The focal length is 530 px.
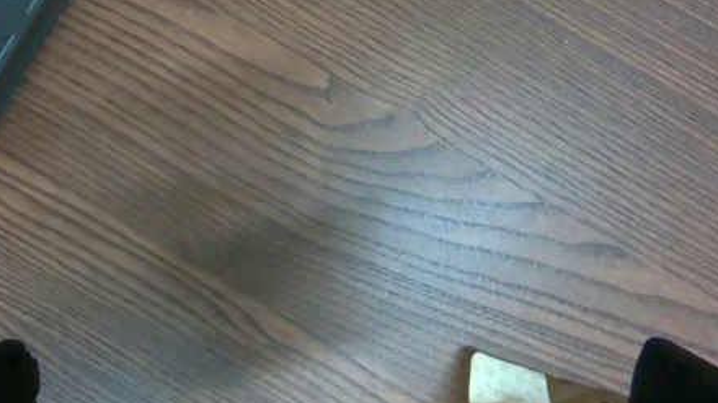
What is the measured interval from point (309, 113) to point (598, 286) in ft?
0.60

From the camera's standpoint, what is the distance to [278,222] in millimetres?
281

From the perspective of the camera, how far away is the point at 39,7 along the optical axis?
0.24 metres

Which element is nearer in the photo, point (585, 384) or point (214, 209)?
point (214, 209)

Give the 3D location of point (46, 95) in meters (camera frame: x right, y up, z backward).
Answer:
(-0.166, 0.056, -0.267)

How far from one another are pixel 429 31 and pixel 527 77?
2.36 inches

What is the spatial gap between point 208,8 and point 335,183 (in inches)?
4.60

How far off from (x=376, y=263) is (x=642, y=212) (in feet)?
0.50

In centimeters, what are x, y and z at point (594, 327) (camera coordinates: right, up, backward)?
(12.8, -6.8, -30.0)

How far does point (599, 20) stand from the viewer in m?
0.30

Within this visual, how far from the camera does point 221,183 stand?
0.28m

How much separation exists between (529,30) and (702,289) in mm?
173

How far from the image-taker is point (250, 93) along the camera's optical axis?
0.28 metres

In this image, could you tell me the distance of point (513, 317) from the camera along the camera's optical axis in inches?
11.61

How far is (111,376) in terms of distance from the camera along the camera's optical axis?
0.27 m

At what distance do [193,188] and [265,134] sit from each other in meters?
0.05

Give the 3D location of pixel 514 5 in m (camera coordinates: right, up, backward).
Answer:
(0.086, 0.109, -0.298)

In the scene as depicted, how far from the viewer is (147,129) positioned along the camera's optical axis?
0.27 meters

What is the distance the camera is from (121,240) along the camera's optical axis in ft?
0.89

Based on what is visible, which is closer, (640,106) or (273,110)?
(273,110)
